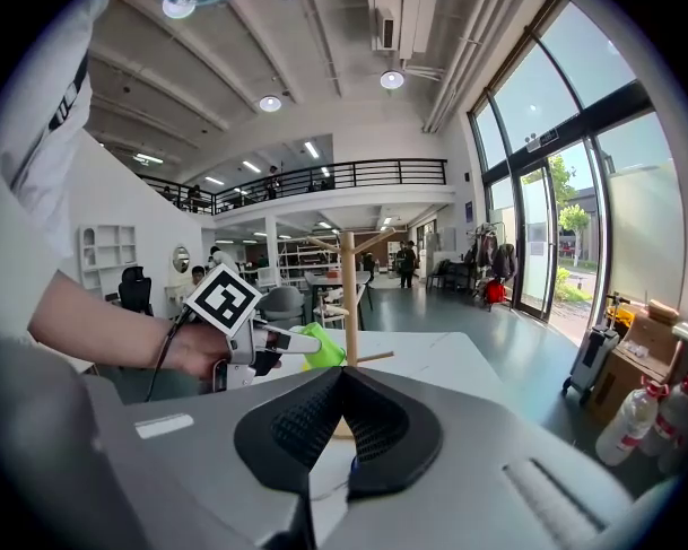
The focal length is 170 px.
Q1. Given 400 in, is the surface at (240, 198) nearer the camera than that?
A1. yes

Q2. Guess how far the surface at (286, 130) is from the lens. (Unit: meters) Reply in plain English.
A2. The estimated depth of the surface at (286, 130) from the camera is 4.452 m.

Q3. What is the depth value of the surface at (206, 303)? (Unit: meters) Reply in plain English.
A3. From the lens, the surface at (206, 303) is about 0.158 m away.

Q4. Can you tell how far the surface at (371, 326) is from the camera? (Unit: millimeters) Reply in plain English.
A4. The surface at (371, 326) is at a depth of 2499 mm.

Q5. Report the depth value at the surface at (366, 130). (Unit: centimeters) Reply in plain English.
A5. The distance between the lens and the surface at (366, 130) is 427.3 cm.

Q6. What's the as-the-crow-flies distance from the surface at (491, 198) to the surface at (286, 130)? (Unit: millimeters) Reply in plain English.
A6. The straight-line distance between the surface at (491, 198) and the surface at (286, 130) is 6099 mm.

